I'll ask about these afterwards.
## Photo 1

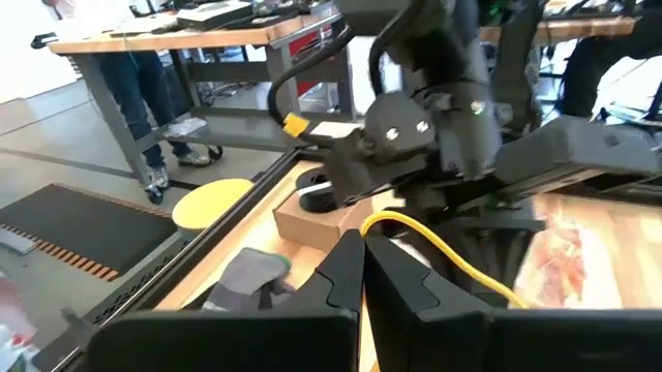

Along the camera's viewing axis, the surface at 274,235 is 50.3 cm out.
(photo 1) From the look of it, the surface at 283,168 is 65.0 cm from the camera.
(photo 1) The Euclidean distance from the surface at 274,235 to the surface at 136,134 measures 194.0 cm.
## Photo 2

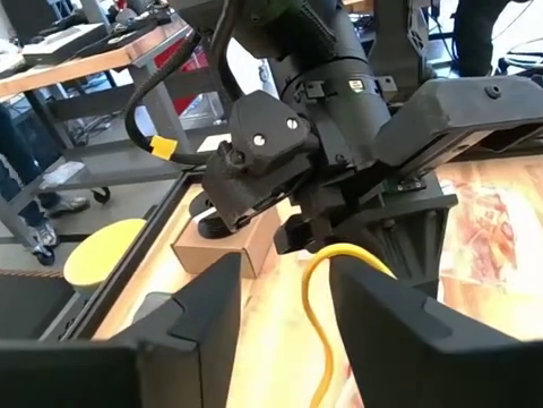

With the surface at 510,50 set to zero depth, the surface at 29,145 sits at -45.4 cm.
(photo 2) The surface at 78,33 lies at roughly 117.3 cm from the camera.
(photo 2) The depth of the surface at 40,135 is 211.3 cm.
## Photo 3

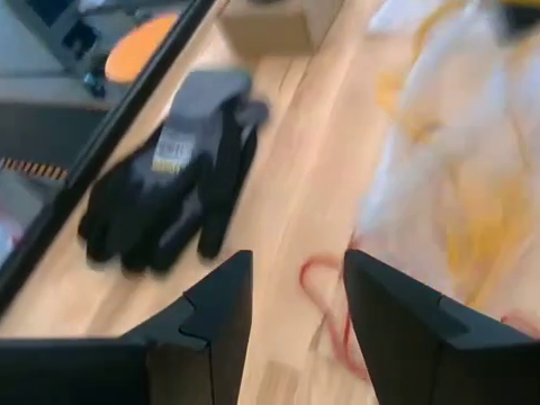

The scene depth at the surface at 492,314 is 20.5 cm.
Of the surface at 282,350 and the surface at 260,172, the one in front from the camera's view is the surface at 282,350.
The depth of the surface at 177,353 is 4.2 cm.
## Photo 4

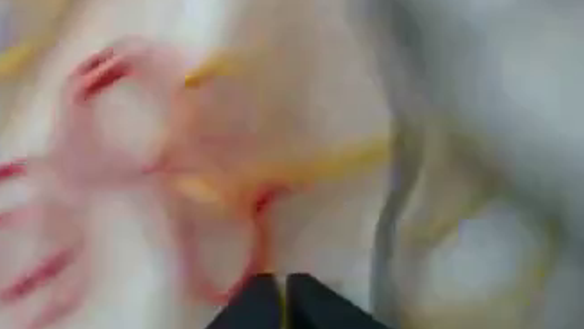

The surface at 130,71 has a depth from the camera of 14.0 cm.
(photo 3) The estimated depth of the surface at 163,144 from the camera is 35.0 cm.
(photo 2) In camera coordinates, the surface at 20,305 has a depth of 182.0 cm.
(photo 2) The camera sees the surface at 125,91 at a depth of 194.0 cm.
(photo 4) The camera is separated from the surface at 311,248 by 11.3 cm.
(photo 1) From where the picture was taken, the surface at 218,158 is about 258.0 cm away.
